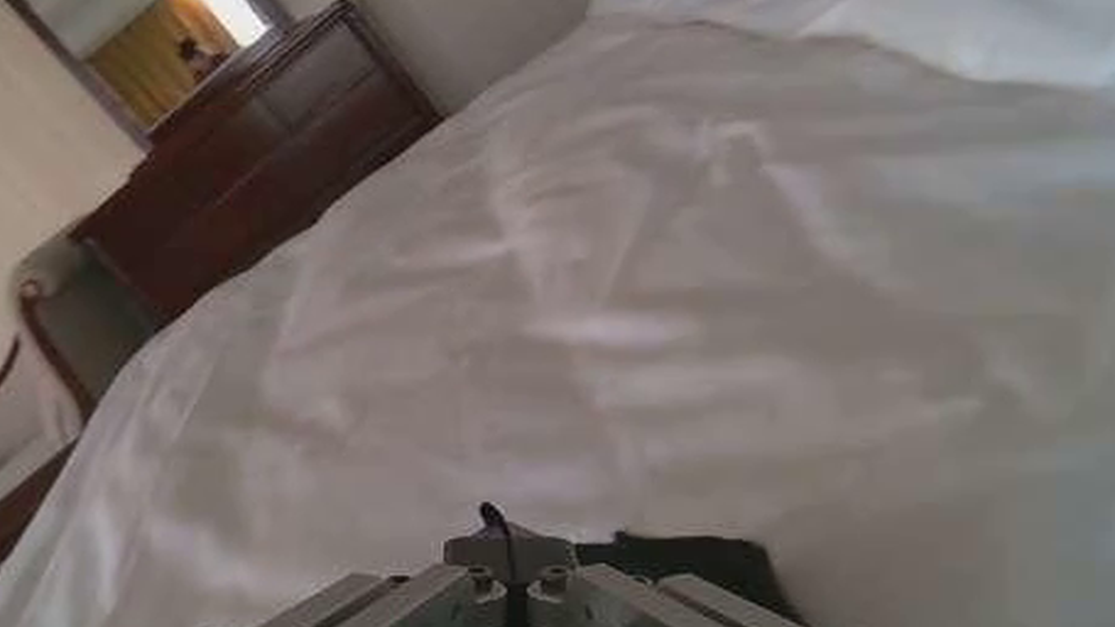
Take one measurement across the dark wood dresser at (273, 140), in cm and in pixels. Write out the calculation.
True size ≈ 113.3 cm
Edges: (112, 269), (386, 50)
Apparent size = √((386 - 112)² + (269 - 50)²) = 351 px
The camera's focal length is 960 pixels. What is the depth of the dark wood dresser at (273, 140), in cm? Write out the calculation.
Distance from the camera = focal length · true size / apparent size = 960 · 113.3 / 351 = 309.9 cm
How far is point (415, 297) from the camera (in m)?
0.81
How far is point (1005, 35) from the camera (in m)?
0.46
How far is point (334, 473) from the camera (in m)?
0.63
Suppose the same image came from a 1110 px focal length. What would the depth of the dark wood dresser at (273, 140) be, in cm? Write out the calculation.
Distance from the camera = focal length · true size / apparent size = 1110 · 113.3 / 351 = 358.3 cm
